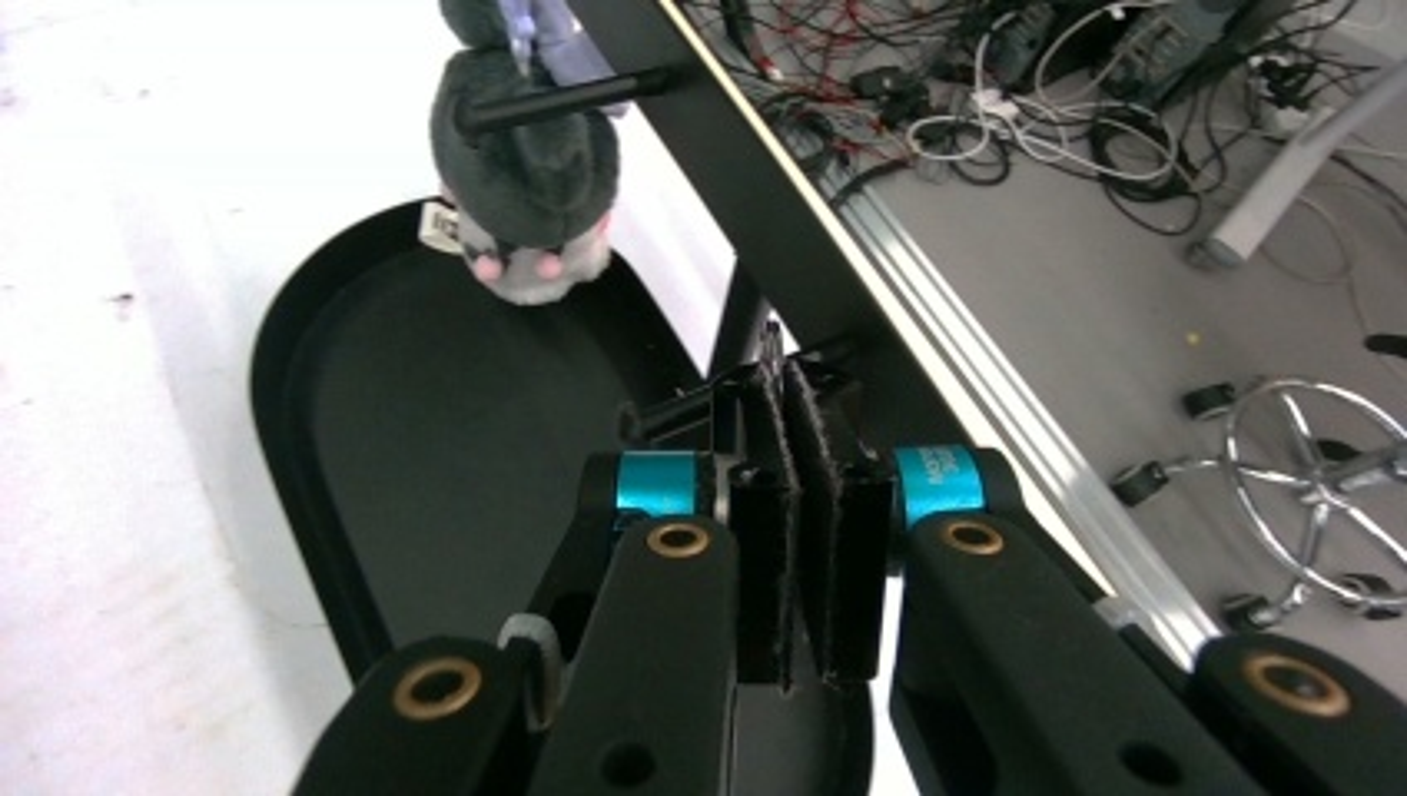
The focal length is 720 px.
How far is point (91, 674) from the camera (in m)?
0.24
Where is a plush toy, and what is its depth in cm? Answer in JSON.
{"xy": [529, 177], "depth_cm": 19.6}
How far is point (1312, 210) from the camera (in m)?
1.35
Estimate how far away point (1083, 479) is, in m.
1.04
